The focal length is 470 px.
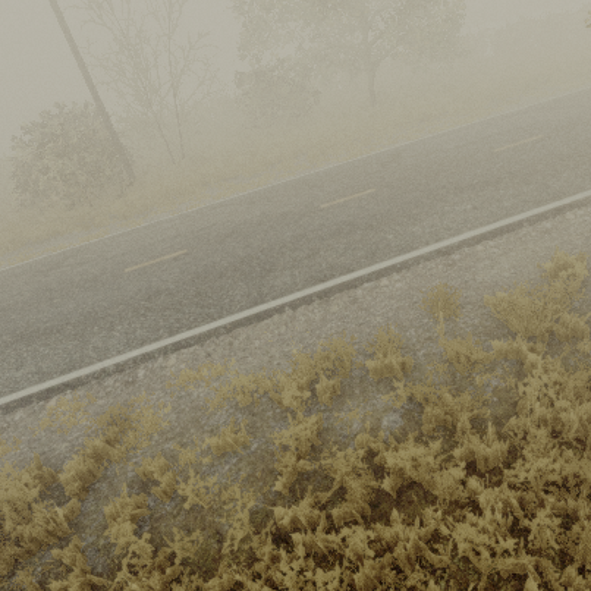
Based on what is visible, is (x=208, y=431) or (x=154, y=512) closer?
(x=154, y=512)

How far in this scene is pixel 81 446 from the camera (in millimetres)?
7262

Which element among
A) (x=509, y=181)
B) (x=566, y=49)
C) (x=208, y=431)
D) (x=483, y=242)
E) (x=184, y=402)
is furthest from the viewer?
(x=566, y=49)

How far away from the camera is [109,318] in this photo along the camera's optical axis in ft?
32.5

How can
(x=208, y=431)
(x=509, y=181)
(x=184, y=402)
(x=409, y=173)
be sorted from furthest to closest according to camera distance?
(x=409, y=173) → (x=509, y=181) → (x=184, y=402) → (x=208, y=431)

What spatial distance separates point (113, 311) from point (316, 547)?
268 inches

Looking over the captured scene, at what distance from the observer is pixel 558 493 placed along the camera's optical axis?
4.49 meters

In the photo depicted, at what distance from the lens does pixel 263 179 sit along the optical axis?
16285mm

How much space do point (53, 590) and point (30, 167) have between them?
18556 mm

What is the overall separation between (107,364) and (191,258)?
3446mm

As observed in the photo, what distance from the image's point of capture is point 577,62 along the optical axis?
1775 centimetres

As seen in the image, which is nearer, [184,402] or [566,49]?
[184,402]

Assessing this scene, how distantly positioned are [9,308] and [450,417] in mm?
10374

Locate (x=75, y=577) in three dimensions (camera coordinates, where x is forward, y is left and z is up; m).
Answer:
(5.33, 2.21, -2.86)

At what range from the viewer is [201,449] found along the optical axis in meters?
6.48

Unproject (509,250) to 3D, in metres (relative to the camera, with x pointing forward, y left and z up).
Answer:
(8.27, -3.99, 0.85)

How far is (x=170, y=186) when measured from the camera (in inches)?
673

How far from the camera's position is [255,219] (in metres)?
12.4

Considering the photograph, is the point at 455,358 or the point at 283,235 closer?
the point at 455,358

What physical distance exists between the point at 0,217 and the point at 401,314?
19.5 m

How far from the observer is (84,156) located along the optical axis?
58.0 feet

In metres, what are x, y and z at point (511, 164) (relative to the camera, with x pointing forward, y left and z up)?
(10.90, -5.36, 3.25)
